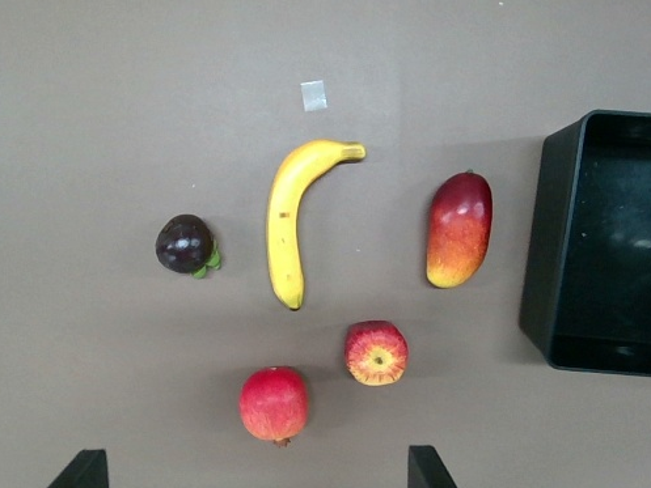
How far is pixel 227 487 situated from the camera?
597mm

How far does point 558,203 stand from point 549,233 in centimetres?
3.6

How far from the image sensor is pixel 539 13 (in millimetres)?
550

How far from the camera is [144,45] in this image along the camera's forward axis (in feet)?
1.766

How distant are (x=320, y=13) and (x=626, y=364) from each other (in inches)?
18.65

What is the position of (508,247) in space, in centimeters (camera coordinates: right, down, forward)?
(20.3, 0.5, 57.7)

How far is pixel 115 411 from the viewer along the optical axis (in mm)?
581

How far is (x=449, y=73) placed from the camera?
55.3 centimetres

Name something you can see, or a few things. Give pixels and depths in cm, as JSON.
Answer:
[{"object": "red-yellow mango", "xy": [457, 229], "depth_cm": 51.7}, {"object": "apple", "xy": [375, 352], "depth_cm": 52.3}, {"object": "round red pomegranate", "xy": [274, 403], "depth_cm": 52.4}, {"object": "box", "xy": [544, 262], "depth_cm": 51.2}, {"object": "dark purple mangosteen", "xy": [187, 245], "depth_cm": 51.2}, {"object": "banana", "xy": [292, 217], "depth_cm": 53.1}]

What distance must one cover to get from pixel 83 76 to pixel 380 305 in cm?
41.2

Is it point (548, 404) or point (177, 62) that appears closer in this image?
point (177, 62)

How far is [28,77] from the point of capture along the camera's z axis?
53.7cm

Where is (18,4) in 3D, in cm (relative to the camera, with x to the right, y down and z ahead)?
(-32.6, -25.5, 52.8)

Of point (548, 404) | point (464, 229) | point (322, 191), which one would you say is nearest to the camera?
point (464, 229)

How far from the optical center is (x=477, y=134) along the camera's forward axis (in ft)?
1.842

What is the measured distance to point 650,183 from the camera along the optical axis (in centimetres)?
57.0

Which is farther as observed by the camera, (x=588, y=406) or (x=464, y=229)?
(x=588, y=406)

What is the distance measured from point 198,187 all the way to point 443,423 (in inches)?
15.45
